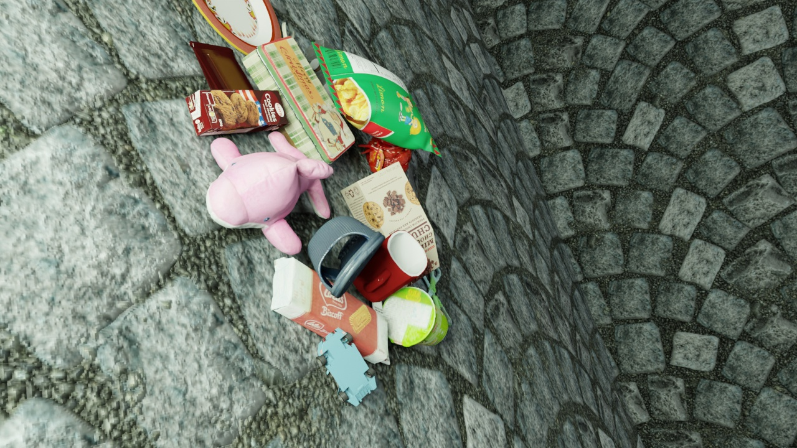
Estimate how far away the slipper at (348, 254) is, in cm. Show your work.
Edge pixels: (379, 232), (332, 295)
Physical span across the view ≈ 11.2 cm
Apparent span = sqrt((379 - 332)^2 + (295 - 232)^2) = 79 px
Focal length ≈ 570 px
Depth = focal length * physical span / apparent span = 570 * 11.2 / 79 = 80.8 cm
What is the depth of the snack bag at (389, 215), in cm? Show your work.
Edge pixels: (381, 168), (432, 270)
Physical span across the view ≈ 20.4 cm
Apparent span = sqrt((432 - 381)^2 + (270 - 168)^2) = 114 px
Depth = focal length * physical span / apparent span = 570 * 20.4 / 114 = 102.0 cm
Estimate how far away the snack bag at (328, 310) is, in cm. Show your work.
Edge pixels: (273, 278), (387, 340)
Physical span across the view ≈ 18.7 cm
Apparent span = sqrt((387 - 273)^2 + (340 - 278)^2) = 130 px
Depth = focal length * physical span / apparent span = 570 * 18.7 / 130 = 82.0 cm
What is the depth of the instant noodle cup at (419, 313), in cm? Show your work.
Edge pixels: (383, 314), (444, 314)
Physical span across the view ≈ 10.5 cm
Apparent span = 444 - 383 = 61 px
Depth = focal length * physical span / apparent span = 570 * 10.5 / 61 = 98.1 cm
